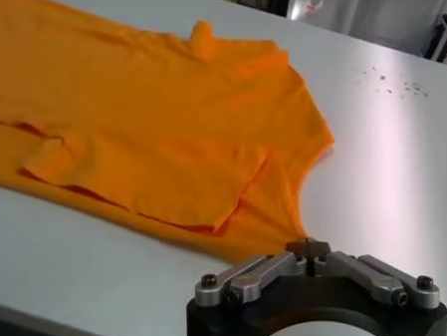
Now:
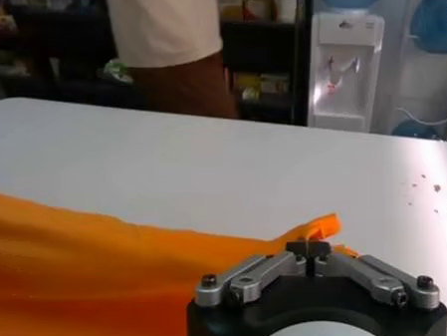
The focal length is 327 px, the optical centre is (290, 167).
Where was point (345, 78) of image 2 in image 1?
[326, 1]
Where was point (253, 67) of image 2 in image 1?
out of view
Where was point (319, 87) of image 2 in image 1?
[298, 5]
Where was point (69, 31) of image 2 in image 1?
out of view
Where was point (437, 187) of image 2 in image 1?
[383, 77]
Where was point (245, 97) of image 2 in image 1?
hidden
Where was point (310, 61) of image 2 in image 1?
out of view
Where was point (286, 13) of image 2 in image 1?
out of view
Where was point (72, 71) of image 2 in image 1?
out of view
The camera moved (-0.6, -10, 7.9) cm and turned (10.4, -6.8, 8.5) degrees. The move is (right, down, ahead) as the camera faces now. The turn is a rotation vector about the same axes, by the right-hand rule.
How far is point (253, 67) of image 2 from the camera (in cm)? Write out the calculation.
In image 1: out of view, so can't triangulate
Depth by eye ≈ 186.3 cm
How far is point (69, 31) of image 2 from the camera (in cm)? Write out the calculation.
In image 1: out of view, so can't triangulate
Depth by eye ≈ 198.2 cm
